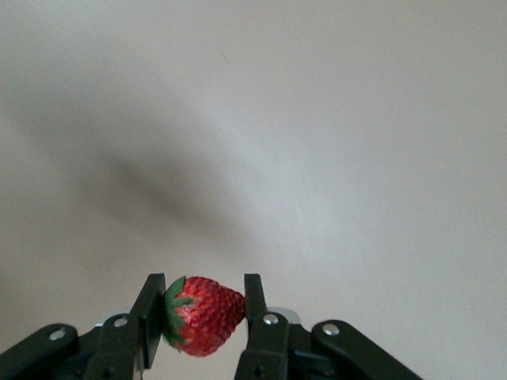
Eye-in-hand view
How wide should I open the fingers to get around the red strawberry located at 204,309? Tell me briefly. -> 32 mm wide.
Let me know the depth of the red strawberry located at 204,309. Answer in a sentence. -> I'd say 142 mm.
